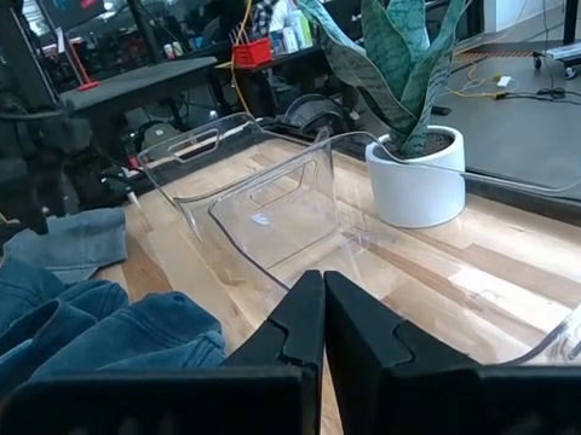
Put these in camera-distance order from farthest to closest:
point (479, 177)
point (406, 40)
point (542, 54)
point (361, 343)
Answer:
point (542, 54)
point (479, 177)
point (406, 40)
point (361, 343)

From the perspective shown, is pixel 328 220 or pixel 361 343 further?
pixel 328 220

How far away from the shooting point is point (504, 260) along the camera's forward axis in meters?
0.33

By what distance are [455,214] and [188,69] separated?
39.28 inches

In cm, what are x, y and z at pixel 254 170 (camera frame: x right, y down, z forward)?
(-6.1, -8.0, 67.8)

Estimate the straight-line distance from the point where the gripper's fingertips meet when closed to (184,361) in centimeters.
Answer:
18.8

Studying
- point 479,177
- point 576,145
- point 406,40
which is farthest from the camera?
point 576,145

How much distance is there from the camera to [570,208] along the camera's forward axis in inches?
13.70

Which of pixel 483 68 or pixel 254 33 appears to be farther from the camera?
pixel 483 68

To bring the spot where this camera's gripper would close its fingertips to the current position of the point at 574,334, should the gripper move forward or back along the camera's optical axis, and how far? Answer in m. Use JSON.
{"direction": "forward", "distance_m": 0.149}

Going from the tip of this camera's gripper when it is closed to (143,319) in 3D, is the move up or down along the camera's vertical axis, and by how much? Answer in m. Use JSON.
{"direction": "down", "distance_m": 0.064}

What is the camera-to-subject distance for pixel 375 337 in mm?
68

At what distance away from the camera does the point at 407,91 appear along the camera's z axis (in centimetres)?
35.3

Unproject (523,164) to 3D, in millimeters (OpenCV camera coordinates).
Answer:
(1241, -280, 2073)

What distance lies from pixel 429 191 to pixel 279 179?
147mm

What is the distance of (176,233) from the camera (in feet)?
1.78

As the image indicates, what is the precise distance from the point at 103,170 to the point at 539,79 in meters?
3.42

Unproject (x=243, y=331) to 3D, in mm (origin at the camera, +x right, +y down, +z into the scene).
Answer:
(-40, 99, 340)

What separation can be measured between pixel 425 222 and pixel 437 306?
11.3 centimetres

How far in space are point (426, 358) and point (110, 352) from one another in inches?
11.61

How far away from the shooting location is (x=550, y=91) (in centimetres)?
278.7

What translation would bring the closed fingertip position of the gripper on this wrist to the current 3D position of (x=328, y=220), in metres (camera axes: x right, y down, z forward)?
(0.031, -0.015, 0.318)

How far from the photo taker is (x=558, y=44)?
11.181ft

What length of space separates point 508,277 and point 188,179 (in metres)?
0.57

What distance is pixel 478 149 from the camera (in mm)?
2374

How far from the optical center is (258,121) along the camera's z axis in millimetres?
856
